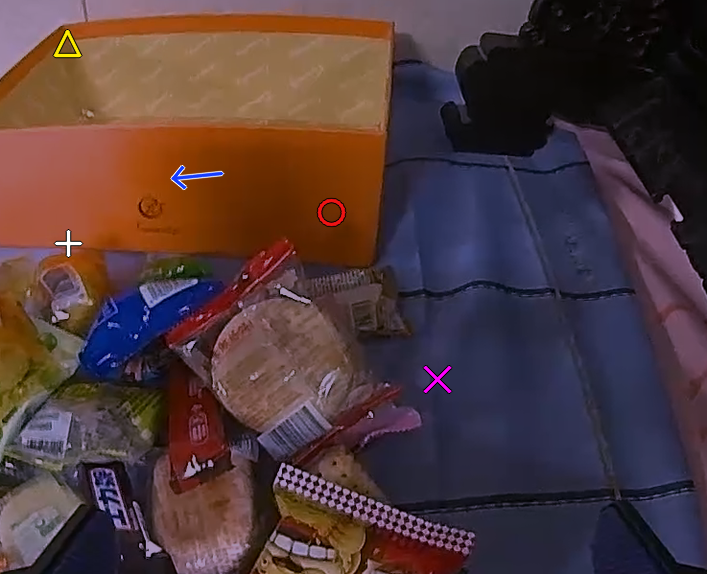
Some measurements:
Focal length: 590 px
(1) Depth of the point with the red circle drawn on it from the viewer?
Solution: About 40.5 cm
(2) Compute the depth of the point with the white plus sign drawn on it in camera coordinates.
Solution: About 43.9 cm
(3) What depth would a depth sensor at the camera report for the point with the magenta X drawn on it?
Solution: About 37.5 cm
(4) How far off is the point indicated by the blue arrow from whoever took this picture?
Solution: About 38.9 cm
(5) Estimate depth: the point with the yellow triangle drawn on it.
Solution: About 51.8 cm
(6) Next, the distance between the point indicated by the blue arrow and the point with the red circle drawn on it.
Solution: About 11.2 cm
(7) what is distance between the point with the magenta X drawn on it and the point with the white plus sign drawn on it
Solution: About 30.6 cm
